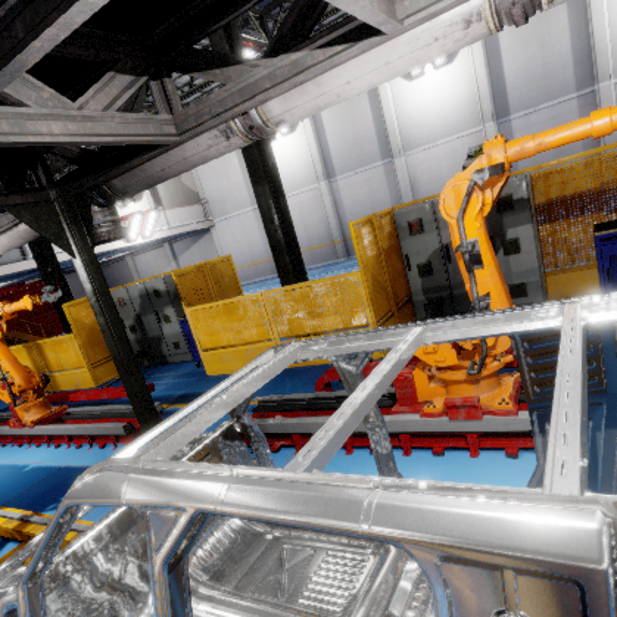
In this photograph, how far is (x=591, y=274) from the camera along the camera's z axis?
797cm

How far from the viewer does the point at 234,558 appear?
10.3 ft

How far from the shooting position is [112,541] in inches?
99.7

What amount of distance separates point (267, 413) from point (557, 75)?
19542mm

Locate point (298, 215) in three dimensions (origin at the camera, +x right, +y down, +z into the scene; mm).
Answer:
(-618, -4837, 26301)

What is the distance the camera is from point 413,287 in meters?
8.65

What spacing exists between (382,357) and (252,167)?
4281mm

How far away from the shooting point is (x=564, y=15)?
19.1m

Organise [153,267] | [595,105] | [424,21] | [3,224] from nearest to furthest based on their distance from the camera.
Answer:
[424,21]
[3,224]
[595,105]
[153,267]

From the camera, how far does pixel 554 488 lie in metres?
0.88

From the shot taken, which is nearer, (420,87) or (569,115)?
(569,115)

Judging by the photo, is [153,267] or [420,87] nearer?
[420,87]

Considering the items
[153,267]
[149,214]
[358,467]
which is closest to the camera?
[358,467]

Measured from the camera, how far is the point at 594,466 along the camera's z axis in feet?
7.42

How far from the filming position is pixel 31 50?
2000mm

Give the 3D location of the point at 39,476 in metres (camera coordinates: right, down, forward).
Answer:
(-4.12, 2.58, 6.78)

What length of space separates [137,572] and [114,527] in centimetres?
39

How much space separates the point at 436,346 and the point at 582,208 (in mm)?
5150

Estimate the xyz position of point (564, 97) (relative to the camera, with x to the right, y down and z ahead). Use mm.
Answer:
(9820, -7926, 19644)

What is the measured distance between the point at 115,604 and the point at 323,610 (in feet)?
3.99

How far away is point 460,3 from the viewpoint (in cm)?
310

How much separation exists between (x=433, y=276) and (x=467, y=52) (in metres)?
16.2

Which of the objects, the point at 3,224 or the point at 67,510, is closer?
the point at 67,510
